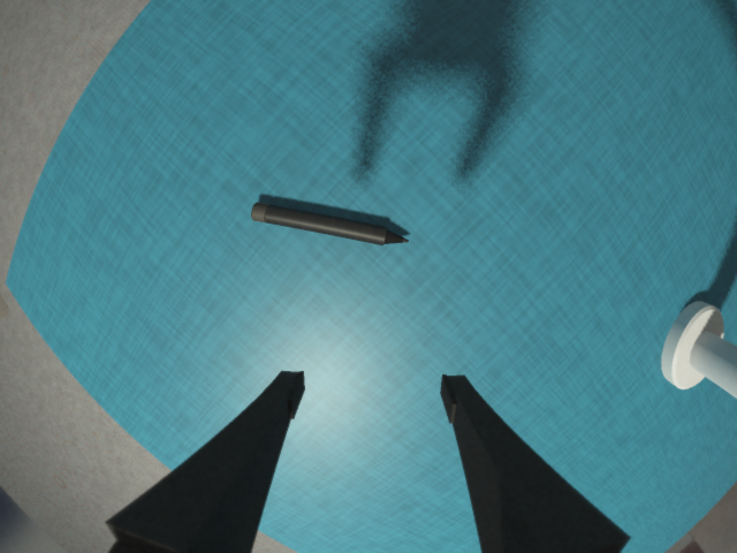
Distance from camera: which is greater, the marker at 325,224 or point 116,363?
Answer: point 116,363
What depth does the camera see point 75,493 at? Round it.
Answer: around 150 cm
Determine whether point 309,400 or point 456,65 is closer to the camera.
Answer: point 456,65
Tell me the distance between the camera and point 439,349. Round it.
Answer: around 25 cm
Estimate the camera's range to point 217,210. Round it.
Answer: around 23 cm
For this image, determine the depth of point 377,264. Round it.
Answer: around 23 cm
How far off is the marker at 325,224 from point 309,400? Round it.
Answer: around 14 cm
